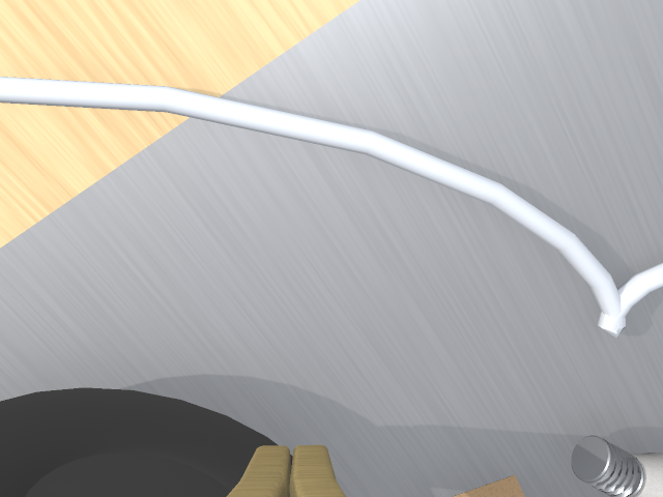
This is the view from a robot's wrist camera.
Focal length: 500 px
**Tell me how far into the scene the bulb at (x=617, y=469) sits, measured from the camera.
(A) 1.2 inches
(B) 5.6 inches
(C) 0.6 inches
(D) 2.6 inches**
B

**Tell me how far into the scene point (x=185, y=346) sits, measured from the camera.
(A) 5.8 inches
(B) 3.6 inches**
A

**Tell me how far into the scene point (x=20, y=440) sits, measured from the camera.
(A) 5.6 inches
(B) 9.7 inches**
A

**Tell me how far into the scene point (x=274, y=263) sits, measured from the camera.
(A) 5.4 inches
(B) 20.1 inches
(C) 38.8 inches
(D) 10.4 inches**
A

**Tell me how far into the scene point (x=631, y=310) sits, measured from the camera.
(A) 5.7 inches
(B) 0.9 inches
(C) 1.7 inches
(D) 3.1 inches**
A

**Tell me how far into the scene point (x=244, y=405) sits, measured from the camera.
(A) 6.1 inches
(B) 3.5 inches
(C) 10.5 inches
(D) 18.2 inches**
A

